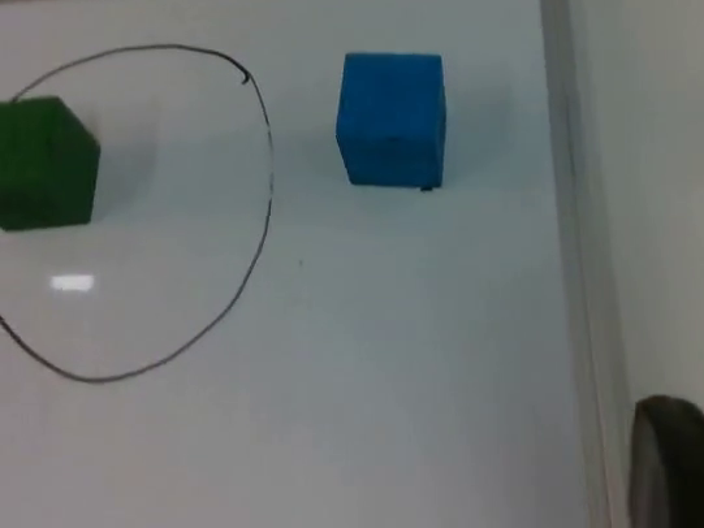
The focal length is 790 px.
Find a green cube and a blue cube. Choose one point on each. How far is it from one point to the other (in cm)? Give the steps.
Green cube: pixel (46, 161), depth ≈ 39.4 cm
Blue cube: pixel (392, 118), depth ≈ 38.2 cm
Gap across the image ≈ 17.2 cm
Depth gap = 39.4 - 38.2 = 1.2 cm
Distance = √(gap across the image² + depth gap²) = √(17.2² + 1.2²) = 17.2 cm
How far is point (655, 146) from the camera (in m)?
0.42
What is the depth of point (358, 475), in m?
0.36
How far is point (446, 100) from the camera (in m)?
0.45
